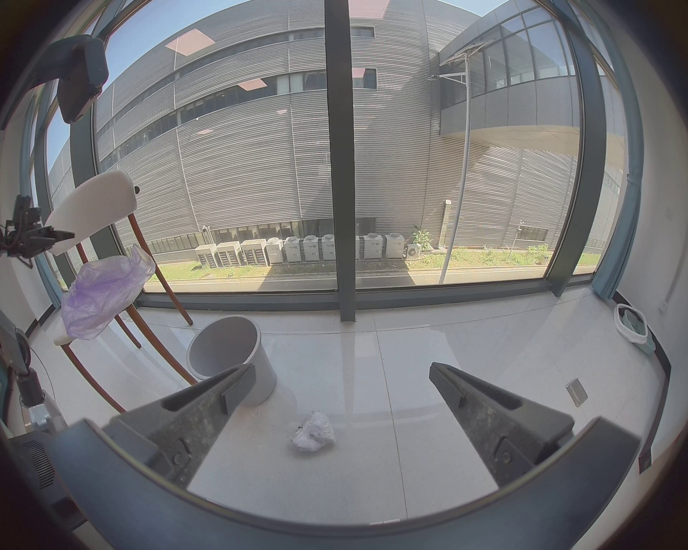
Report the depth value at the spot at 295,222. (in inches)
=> about 29.6 in
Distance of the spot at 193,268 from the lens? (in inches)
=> about 34.1 in
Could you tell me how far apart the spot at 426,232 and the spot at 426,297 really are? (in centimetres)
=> about 30.4 cm
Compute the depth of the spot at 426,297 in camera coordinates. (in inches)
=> about 33.3 in
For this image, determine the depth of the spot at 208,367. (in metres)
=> about 0.455 m
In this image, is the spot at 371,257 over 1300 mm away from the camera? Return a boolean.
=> false
